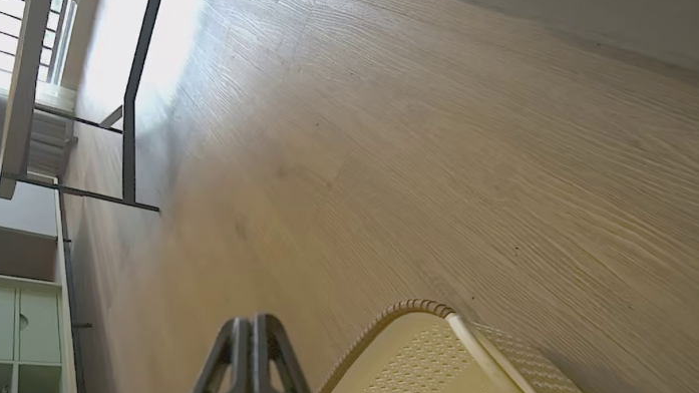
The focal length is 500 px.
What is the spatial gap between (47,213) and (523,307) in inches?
86.24

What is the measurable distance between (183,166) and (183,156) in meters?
0.032

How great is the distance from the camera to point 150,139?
1.667 m

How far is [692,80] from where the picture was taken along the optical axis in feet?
1.573

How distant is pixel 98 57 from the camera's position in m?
2.743

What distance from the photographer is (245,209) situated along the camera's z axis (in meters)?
1.047

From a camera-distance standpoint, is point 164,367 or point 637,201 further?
point 164,367

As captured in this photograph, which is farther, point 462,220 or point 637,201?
point 462,220

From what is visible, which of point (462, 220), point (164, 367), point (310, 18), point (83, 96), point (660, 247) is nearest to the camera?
point (660, 247)

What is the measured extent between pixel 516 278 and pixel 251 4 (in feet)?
3.160

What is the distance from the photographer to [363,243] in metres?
0.743

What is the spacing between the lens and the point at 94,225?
2138 mm

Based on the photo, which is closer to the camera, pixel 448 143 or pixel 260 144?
pixel 448 143

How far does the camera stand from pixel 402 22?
787 mm

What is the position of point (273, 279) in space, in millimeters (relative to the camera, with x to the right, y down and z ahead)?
(-138, 152, 902)

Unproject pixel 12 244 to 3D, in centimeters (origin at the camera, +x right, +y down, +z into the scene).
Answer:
(-142.5, 19.1, 187.5)

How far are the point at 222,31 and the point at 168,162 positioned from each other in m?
0.423

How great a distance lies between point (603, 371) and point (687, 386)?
62 mm

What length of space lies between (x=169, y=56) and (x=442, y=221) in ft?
4.422

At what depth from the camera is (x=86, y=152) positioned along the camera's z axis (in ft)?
8.635

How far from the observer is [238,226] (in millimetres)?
1054

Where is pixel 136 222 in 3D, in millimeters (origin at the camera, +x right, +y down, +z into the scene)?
(-736, 84, 1635)

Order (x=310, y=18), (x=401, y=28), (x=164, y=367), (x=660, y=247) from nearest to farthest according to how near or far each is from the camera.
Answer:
(x=660, y=247), (x=401, y=28), (x=310, y=18), (x=164, y=367)
